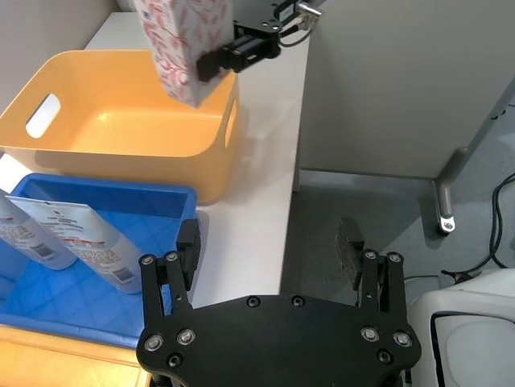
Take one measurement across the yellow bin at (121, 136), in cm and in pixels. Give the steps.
Actual size ≈ 17.4 cm
Opposite edges: (109, 178), (136, 50)
Apparent size = √((136 − 109)² + (178 − 50)²) = 131 px
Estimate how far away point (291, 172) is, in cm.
50.0
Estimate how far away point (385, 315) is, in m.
0.12
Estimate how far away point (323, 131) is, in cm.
114.7
